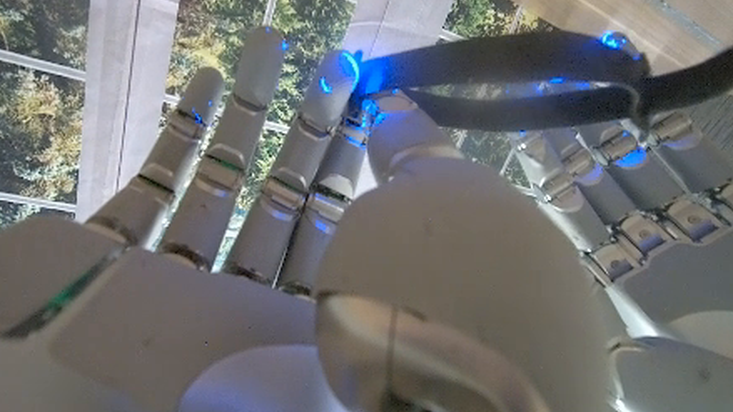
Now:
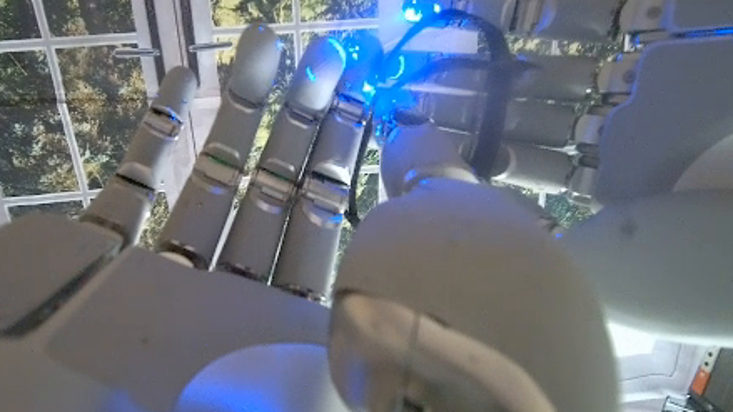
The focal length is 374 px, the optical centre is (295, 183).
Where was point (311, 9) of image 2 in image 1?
out of view
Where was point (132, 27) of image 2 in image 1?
out of view
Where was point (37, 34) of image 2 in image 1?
out of view
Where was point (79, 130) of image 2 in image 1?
out of view
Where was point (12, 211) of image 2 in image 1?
out of view
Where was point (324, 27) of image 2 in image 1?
out of view
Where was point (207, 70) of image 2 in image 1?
out of view
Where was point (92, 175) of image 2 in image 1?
out of view
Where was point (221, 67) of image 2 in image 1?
out of view
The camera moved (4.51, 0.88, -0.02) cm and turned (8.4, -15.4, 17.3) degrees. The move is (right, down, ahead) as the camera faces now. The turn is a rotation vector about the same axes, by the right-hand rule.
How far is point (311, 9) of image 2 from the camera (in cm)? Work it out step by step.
Same point in image 1: out of view, so can't triangulate
Depth ≈ 50.1 cm
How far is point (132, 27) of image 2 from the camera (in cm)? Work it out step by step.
Same point in image 1: out of view, so can't triangulate
Depth ≈ 48.5 cm
